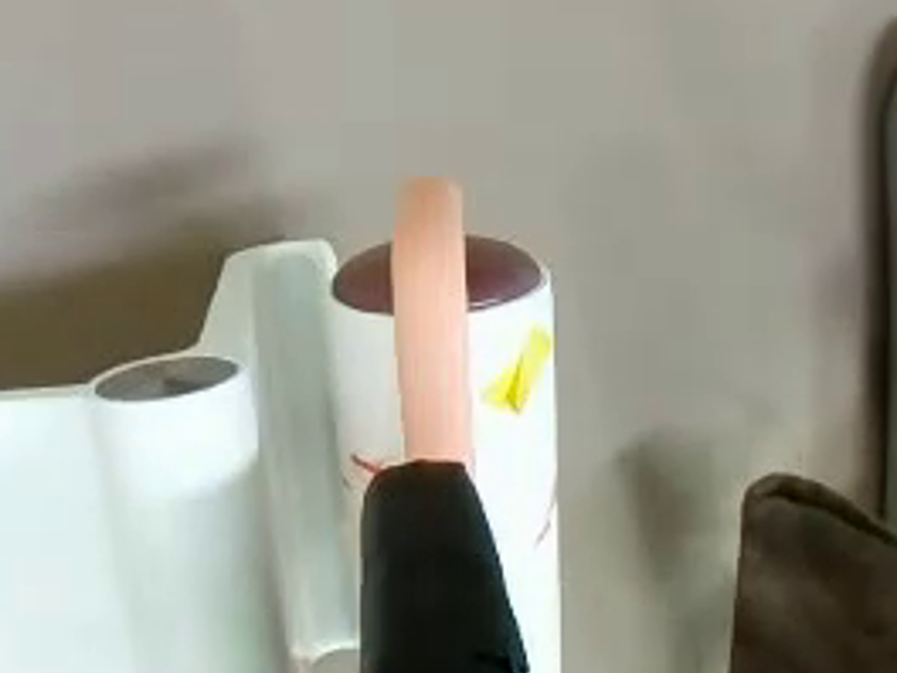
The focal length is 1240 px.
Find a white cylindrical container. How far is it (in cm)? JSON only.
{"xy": [178, 416], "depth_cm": 17.9}
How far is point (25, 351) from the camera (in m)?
0.25
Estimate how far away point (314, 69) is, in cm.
28.1
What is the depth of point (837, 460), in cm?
47.9
